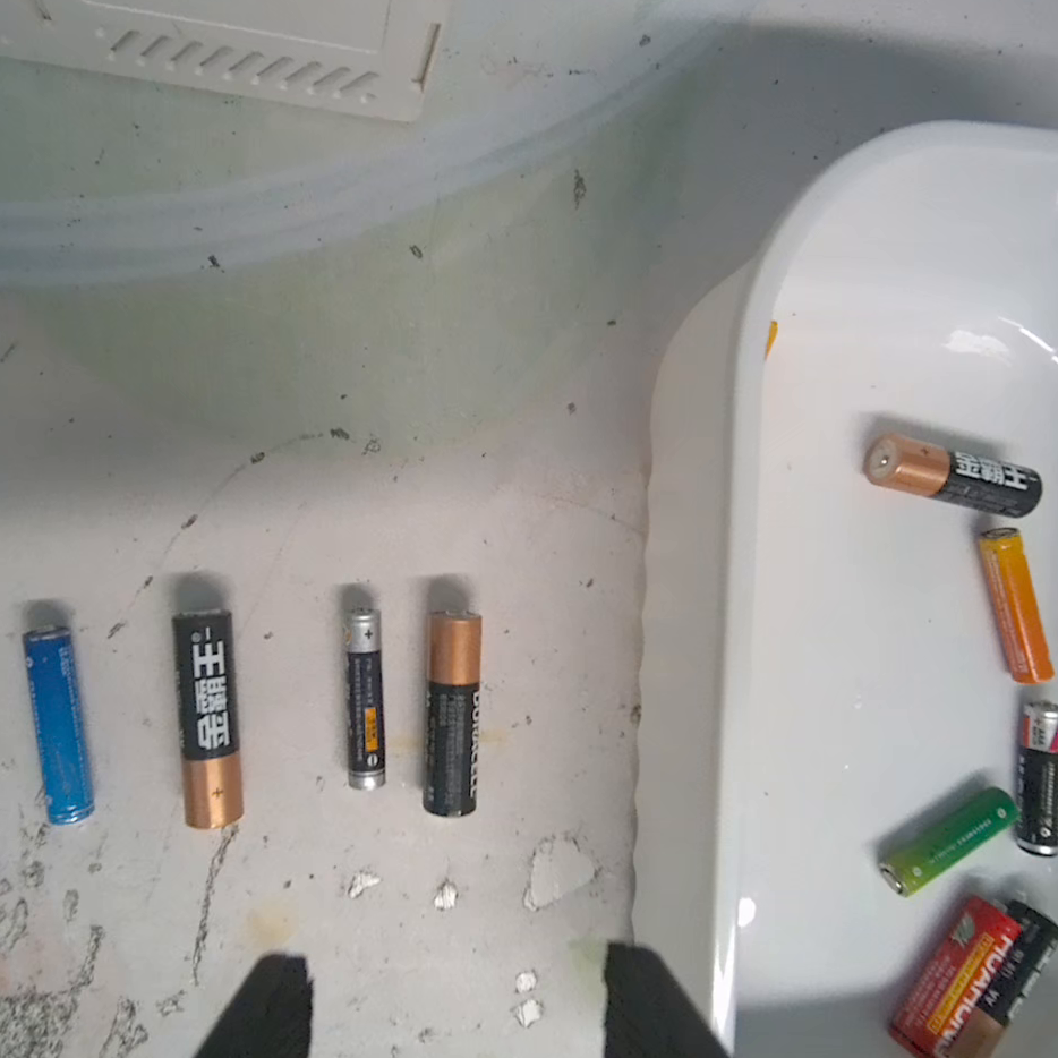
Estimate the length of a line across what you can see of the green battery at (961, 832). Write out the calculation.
Actual size ≈ 4.5 cm
Edge pixels: (887, 882), (1011, 799)
Size in the image = √((1011 − 887)² + (882 − 799)²) = 149 px
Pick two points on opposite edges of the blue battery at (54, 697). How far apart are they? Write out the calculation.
Actual size ≈ 4.4 cm
Edge pixels: (45, 626), (72, 822)
Size in the image = √((72 − 45)² + (822 − 626)²) = 198 px
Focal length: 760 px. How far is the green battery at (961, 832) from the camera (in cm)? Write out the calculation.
Depth = focal length × actual size ÷ size in the image = 760 × 4.5 ÷ 149 = 23.0 cm
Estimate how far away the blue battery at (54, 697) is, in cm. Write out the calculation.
Depth = focal length × actual size ÷ size in the image = 760 × 4.4 ÷ 198 = 16.9 cm
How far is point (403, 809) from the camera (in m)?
0.20
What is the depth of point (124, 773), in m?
0.19
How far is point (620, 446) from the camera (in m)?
0.21
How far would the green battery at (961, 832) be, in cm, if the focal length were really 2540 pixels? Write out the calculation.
Depth = focal length × actual size ÷ size in the image = 2540 × 4.5 ÷ 149 = 76.7 cm
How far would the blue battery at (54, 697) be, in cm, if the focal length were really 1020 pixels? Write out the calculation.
Depth = focal length × actual size ÷ size in the image = 1020 × 4.4 ÷ 198 = 22.7 cm
